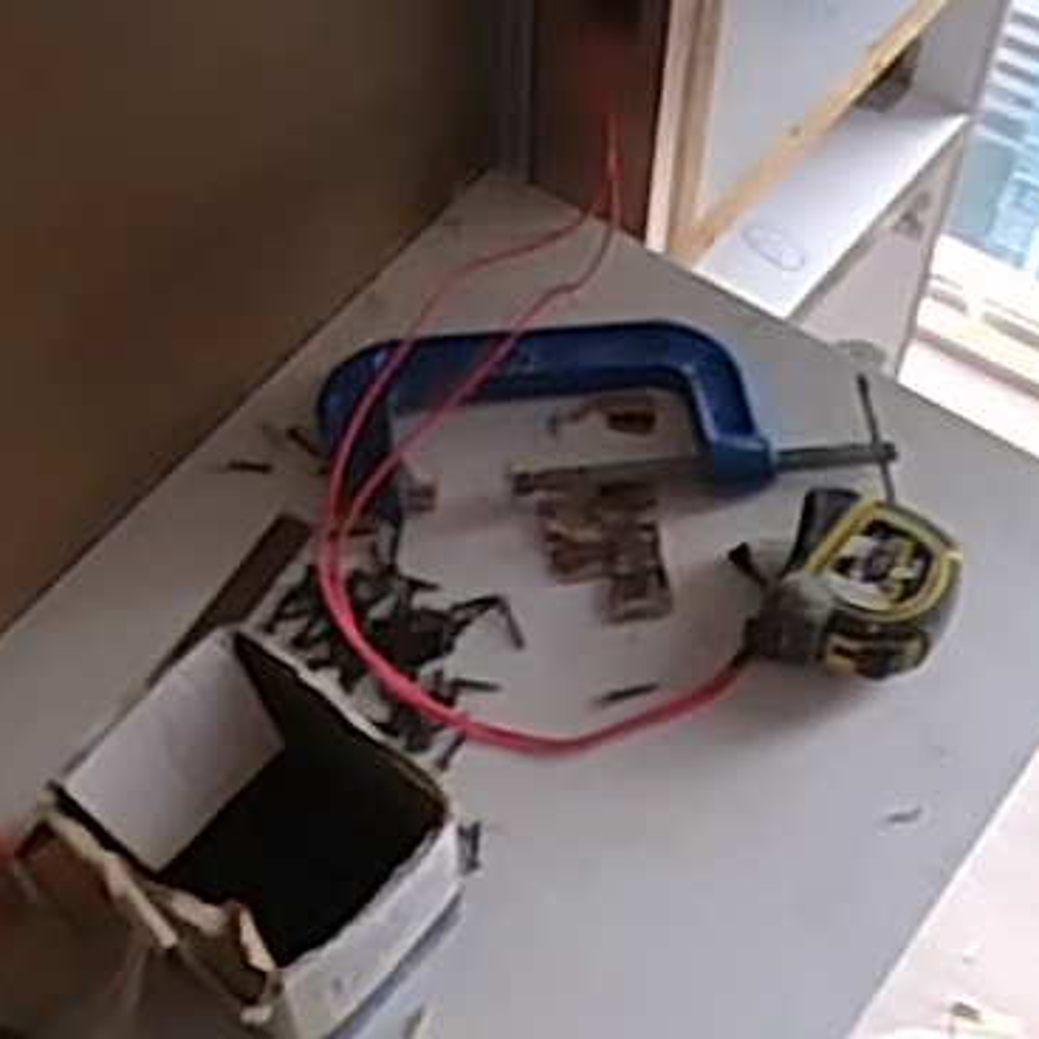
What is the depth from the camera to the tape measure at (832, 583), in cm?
78.0
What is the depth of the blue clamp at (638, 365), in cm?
84.8
